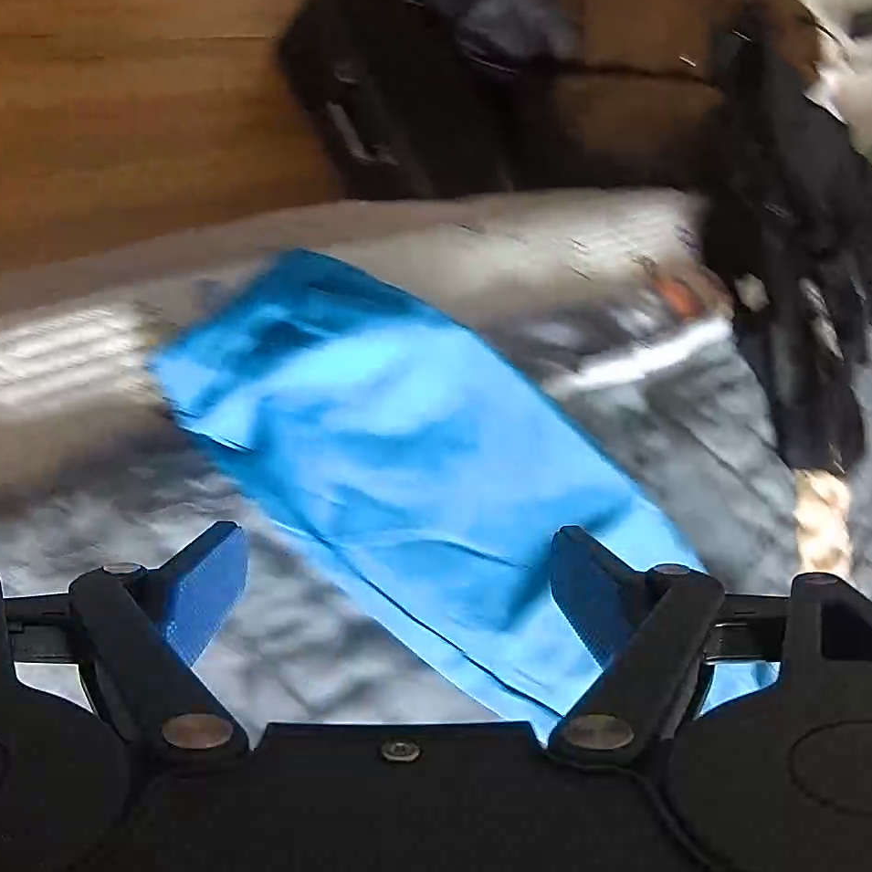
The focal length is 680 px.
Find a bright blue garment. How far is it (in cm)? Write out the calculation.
Pixel: (419, 467)
Edges: (325, 572), (514, 370)
Size in the image = √((514 - 325)² + (572 - 370)²) = 277 px
Actual size ≈ 12.5 cm
Distance = focal length × actual size / size in the image = 680 × 12.5 / 277 = 30.7 cm
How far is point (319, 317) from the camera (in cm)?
27.6
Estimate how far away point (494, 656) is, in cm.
29.4
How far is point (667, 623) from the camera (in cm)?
7.9
